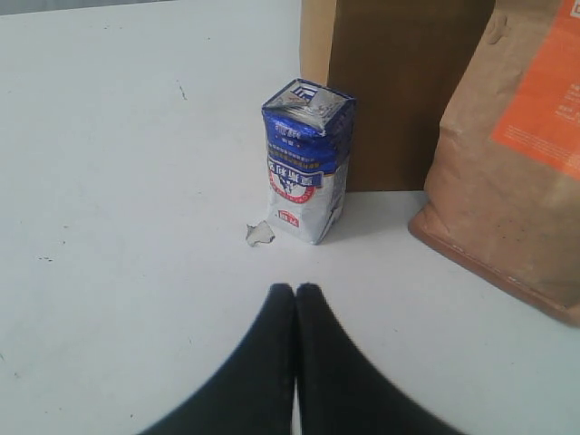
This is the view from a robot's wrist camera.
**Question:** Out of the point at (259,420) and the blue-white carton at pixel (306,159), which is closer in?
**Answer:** The point at (259,420), I think.

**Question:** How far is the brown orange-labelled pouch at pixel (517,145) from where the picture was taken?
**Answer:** Estimated at 9.7 inches.

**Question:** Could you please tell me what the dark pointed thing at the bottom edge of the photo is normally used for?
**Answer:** It looks like the robot's gripper, which is normally used for grasping and moving objects.

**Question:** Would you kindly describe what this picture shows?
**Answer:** A dark gripper points over a white surface towards a small blue and white carton with a little scrap beside it, with a brown box behind and a brown pouch with an orange label on the right.

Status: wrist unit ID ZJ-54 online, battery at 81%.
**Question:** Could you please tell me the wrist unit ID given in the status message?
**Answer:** The wrist unit ID is ZJ-54.

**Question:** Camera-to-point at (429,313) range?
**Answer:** 11.0 inches, roughly.

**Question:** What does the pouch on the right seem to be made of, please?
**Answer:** Brown paper or a paper-like material

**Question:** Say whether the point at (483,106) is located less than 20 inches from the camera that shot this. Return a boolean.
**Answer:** true

